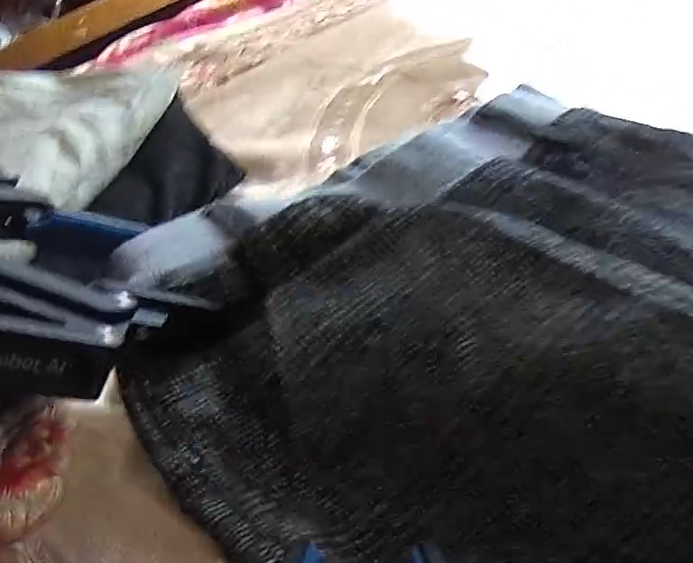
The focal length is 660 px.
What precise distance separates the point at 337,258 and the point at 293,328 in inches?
1.27

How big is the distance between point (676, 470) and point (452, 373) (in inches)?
2.85

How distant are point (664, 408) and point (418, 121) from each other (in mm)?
293

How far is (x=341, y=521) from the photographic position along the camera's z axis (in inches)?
7.49

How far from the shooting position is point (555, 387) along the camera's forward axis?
0.602ft

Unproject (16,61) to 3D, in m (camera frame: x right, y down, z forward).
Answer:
(-0.608, -0.434, 1.109)

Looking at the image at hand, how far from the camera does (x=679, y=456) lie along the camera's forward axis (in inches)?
6.27

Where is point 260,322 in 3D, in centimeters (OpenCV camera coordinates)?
(-3.1, 1.4, 23.9)

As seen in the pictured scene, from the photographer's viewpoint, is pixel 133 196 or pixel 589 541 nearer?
pixel 589 541

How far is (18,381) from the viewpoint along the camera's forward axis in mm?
164

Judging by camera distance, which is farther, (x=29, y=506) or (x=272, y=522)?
(x=29, y=506)

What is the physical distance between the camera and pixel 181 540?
0.671ft

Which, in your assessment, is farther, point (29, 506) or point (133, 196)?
point (133, 196)

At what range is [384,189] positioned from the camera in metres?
0.26

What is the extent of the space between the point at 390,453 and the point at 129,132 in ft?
0.83

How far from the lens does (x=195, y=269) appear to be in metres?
0.24

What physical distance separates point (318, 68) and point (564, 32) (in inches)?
8.44

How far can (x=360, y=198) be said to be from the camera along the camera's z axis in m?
0.26

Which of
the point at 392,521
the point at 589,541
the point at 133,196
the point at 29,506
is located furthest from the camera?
the point at 133,196

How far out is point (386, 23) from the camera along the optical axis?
582 millimetres

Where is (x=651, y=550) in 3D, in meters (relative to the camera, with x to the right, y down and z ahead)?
(0.080, 0.068, 0.152)

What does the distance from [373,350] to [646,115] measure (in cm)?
30.0

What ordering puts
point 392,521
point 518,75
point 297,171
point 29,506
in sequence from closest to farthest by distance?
point 392,521 → point 29,506 → point 297,171 → point 518,75
